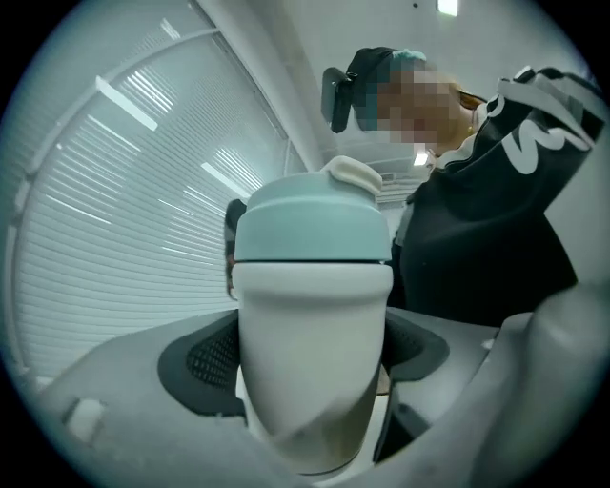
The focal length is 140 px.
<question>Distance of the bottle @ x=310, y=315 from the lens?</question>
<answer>The estimated depth of the bottle @ x=310, y=315 from the camera is 5.5 centimetres.</answer>
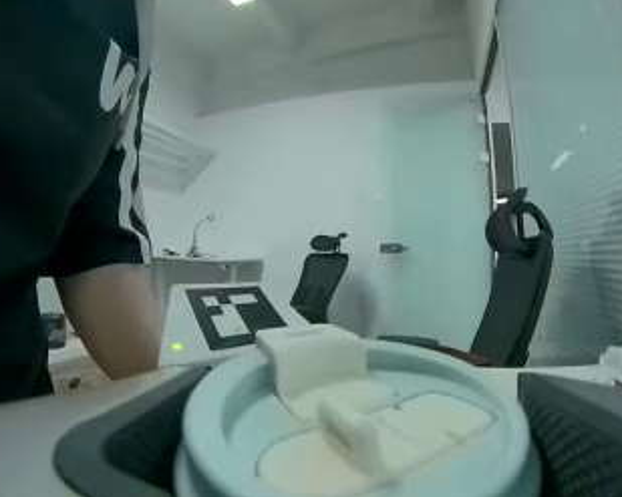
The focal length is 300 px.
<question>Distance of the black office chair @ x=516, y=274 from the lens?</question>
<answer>The estimated depth of the black office chair @ x=516, y=274 from the camera is 66.3 centimetres.</answer>
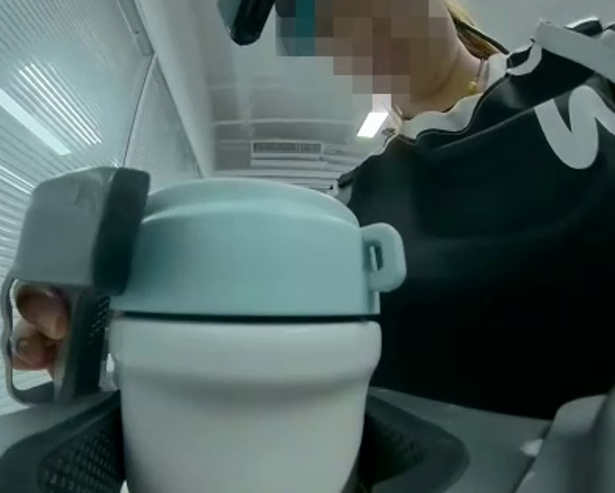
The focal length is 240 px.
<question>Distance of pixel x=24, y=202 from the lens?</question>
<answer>The estimated depth of pixel x=24, y=202 from the camera is 28.7 centimetres.</answer>
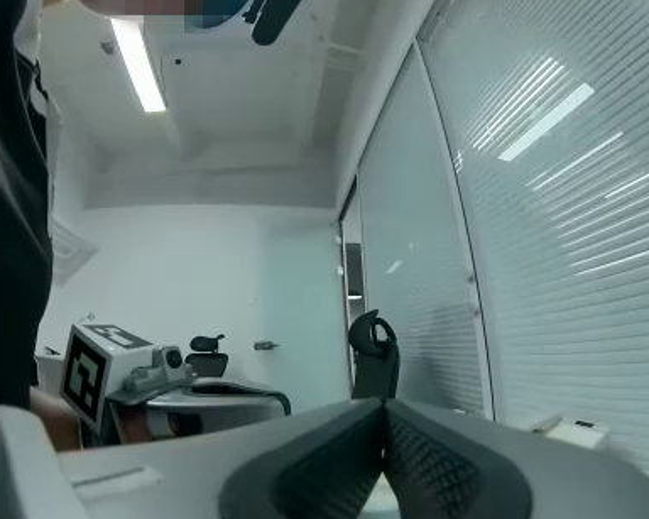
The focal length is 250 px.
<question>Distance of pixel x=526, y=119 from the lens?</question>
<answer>The estimated depth of pixel x=526, y=119 from the camera is 45.1 centimetres.</answer>
